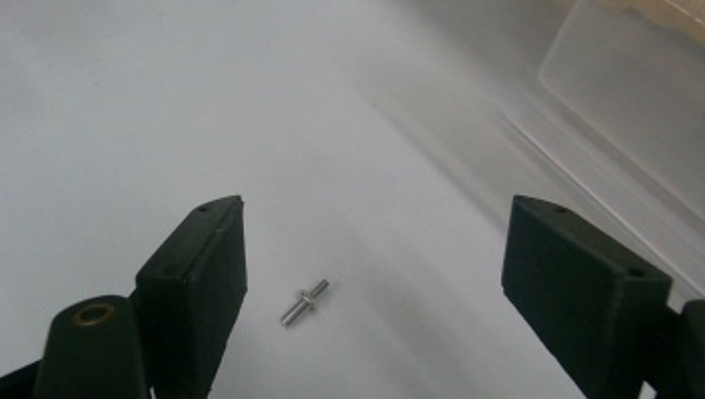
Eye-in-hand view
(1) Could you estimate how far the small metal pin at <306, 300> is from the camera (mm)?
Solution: The camera is 153 mm from the small metal pin at <306, 300>.
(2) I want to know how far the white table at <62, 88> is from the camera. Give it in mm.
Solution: Somewhere near 195 mm.
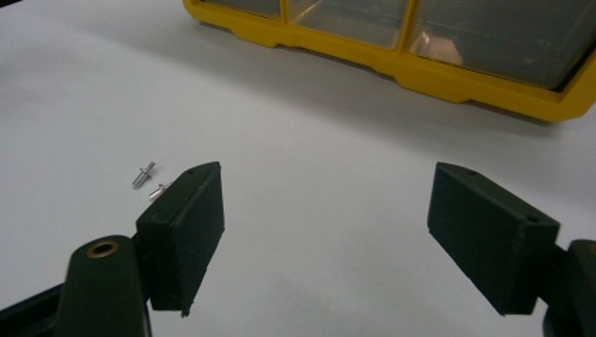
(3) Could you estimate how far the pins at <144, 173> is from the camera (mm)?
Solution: The camera is 211 mm from the pins at <144, 173>.
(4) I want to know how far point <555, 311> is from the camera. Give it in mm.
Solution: Somewhere near 65 mm.
